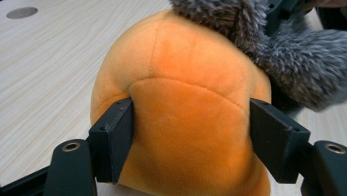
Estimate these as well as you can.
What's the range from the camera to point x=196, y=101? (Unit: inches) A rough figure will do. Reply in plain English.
Relative to the camera, point x=196, y=101 sits at a depth of 3 inches.
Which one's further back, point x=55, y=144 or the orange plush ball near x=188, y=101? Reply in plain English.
Given point x=55, y=144 and the orange plush ball near x=188, y=101, the farther one from the lens is point x=55, y=144.
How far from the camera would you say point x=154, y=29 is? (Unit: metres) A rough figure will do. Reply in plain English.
Point x=154, y=29 has a depth from the camera of 0.08 metres.
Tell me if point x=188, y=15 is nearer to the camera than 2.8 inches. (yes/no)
No
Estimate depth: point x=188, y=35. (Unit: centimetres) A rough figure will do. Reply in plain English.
In camera coordinates, point x=188, y=35 has a depth of 9 centimetres.
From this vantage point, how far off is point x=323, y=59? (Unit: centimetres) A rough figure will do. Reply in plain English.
In camera coordinates, point x=323, y=59 has a depth of 10 centimetres.
